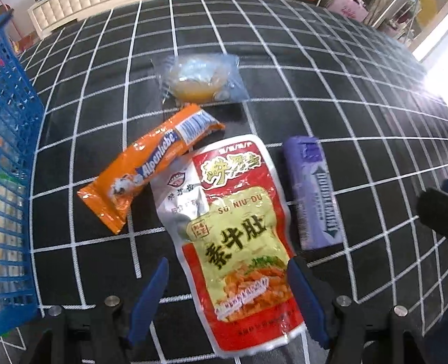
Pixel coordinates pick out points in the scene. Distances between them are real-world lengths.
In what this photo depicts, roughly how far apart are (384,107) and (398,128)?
3.3 centimetres

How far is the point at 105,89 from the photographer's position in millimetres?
169

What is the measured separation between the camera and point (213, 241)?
0.12 metres

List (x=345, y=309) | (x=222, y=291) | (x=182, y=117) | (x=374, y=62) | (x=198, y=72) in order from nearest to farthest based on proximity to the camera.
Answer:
(x=345, y=309) → (x=222, y=291) → (x=182, y=117) → (x=198, y=72) → (x=374, y=62)

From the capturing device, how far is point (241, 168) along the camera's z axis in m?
0.14

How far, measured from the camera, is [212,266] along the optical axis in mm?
115

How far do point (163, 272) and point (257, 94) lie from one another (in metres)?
0.16

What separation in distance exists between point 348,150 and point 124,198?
0.18 metres

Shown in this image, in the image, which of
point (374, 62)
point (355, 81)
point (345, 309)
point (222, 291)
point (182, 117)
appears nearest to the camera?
point (345, 309)

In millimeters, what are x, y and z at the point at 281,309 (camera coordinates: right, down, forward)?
(35, 75, 107)

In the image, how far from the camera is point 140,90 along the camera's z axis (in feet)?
0.56

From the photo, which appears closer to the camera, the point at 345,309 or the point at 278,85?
the point at 345,309

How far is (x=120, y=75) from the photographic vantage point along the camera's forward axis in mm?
176

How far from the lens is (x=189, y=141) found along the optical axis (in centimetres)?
13.4

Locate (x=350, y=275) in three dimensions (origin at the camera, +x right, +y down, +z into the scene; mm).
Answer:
(99, 70, 131)

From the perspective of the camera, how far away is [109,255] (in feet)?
0.40

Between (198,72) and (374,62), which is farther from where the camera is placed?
(374,62)

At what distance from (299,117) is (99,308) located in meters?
0.19

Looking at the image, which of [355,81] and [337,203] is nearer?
[337,203]

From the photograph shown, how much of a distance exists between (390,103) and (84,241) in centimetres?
37.0

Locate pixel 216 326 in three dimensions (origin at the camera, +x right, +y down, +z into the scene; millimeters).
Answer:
(-5, 88, 108)

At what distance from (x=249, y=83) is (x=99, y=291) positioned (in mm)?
210

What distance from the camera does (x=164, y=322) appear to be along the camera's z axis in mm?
111
